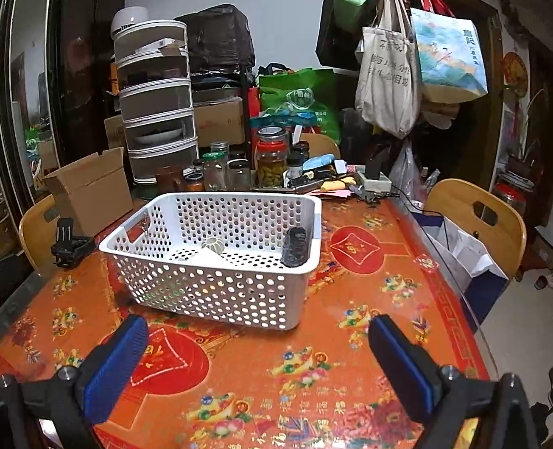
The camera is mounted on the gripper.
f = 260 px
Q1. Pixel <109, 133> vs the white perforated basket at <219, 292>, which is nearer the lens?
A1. The white perforated basket at <219, 292>

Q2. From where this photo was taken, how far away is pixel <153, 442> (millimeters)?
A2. Approximately 188 mm

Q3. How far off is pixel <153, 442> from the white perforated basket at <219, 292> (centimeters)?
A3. Approximately 20.4 cm

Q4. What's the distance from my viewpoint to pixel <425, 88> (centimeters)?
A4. Approximately 67.6 cm

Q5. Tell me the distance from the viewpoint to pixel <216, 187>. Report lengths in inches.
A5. Approximately 27.1 in

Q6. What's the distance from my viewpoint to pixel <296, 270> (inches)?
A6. Approximately 10.4 in

